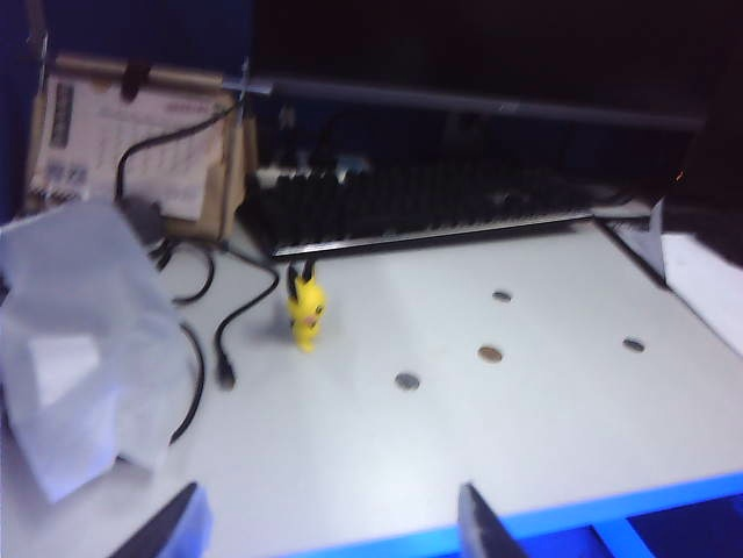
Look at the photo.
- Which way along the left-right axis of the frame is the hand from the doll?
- right
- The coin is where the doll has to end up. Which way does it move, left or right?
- right
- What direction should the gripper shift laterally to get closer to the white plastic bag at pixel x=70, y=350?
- left
